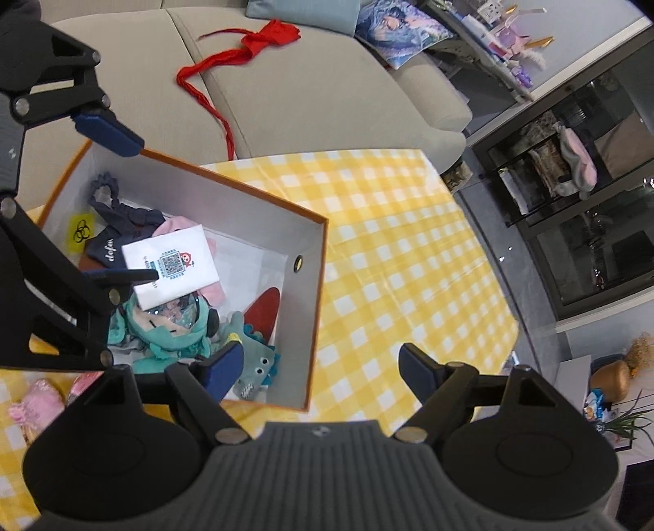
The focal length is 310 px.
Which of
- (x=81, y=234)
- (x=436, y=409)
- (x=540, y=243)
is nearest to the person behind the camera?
(x=436, y=409)

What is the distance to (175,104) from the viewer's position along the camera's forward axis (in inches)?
15.93

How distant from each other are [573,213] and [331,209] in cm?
215.1

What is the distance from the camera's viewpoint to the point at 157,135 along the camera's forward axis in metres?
0.376

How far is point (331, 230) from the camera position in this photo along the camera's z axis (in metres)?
0.483

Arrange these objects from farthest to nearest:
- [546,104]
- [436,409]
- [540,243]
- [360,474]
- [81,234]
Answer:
[540,243], [546,104], [81,234], [436,409], [360,474]

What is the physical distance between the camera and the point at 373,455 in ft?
0.176

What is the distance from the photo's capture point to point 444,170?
45.01 inches

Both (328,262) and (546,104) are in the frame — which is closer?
(328,262)

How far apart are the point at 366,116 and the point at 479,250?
0.442m

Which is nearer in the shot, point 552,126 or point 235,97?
point 235,97

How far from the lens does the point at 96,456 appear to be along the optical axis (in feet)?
0.145

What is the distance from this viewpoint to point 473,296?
2.091 feet

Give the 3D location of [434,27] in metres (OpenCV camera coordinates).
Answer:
(0.407, -0.905, 0.782)

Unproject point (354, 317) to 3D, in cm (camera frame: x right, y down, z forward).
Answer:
(4.7, 6.3, 44.9)

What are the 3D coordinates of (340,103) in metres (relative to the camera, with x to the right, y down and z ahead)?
(0.042, -0.393, 0.622)

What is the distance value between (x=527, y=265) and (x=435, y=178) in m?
1.719

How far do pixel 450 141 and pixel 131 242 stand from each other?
1.054 meters

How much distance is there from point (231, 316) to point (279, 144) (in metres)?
0.316

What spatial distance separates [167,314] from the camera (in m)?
0.296

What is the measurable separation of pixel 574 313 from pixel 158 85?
2.834m

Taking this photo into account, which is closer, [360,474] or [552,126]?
[360,474]

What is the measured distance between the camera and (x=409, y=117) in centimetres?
79.5
